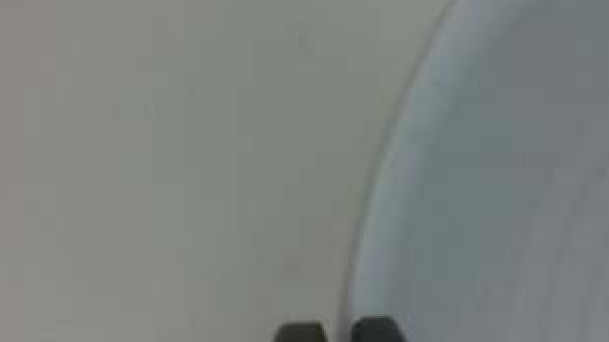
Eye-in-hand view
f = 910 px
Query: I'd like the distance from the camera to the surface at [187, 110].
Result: 246 mm
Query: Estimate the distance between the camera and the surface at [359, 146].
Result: 254 mm
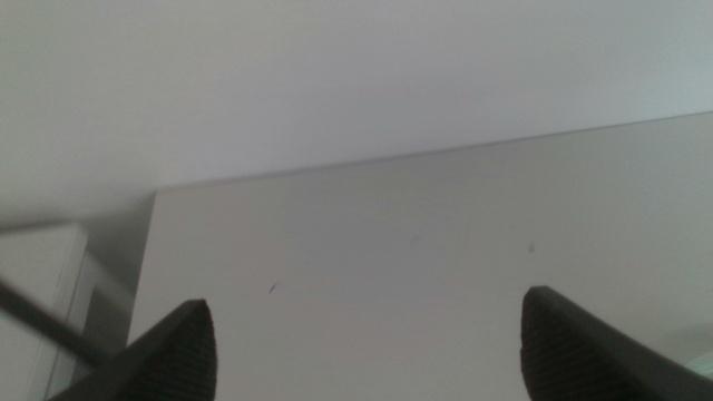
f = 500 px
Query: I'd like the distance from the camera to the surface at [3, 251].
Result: 589 mm
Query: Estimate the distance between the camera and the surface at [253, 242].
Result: 549 mm
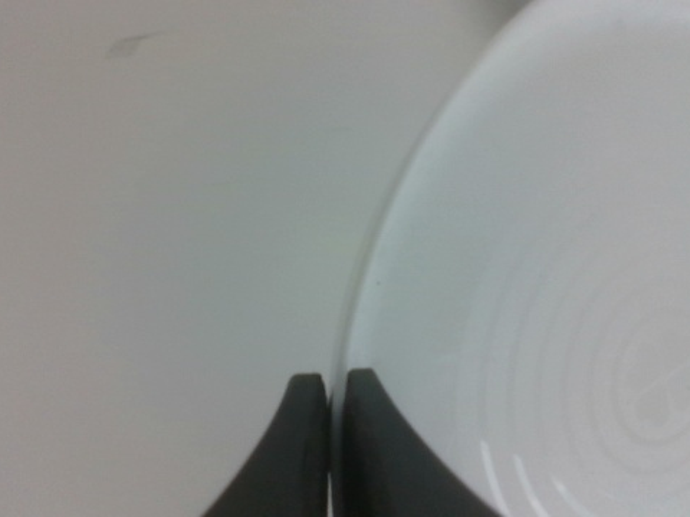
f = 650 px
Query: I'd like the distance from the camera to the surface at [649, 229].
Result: 138 mm
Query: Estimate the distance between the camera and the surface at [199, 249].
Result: 263 mm
